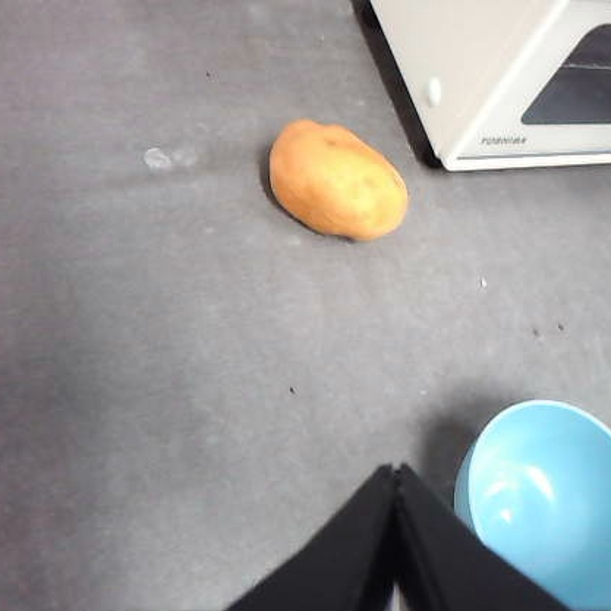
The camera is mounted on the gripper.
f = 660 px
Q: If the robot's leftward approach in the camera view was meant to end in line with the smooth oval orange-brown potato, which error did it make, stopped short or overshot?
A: stopped short
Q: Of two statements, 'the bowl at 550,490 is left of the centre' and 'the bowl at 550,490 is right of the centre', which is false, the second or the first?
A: the first
